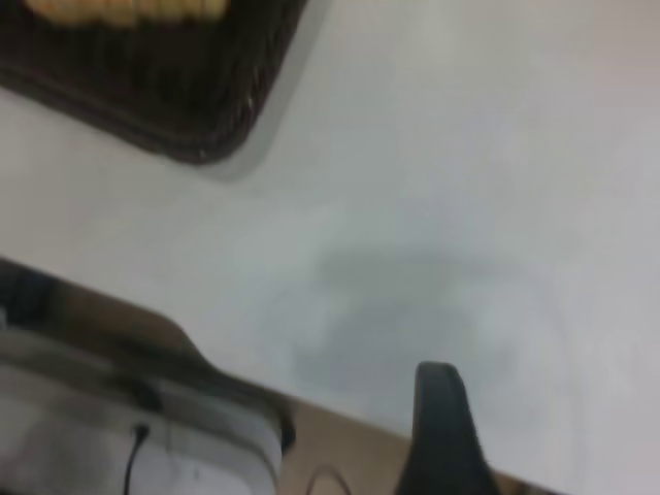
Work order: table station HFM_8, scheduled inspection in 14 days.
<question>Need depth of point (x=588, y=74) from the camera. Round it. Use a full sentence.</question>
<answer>Looking through the camera, point (x=588, y=74) is about 19 inches away.</answer>
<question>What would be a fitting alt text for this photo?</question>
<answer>Blurry view of a white table with a dark container at its corner</answer>
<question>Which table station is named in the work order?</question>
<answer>The work order names table station HFM_8.</answer>
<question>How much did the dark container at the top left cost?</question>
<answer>The photo doesn't show its price, so I can't tell.</answer>
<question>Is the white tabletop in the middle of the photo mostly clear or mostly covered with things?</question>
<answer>Mostly clear</answer>
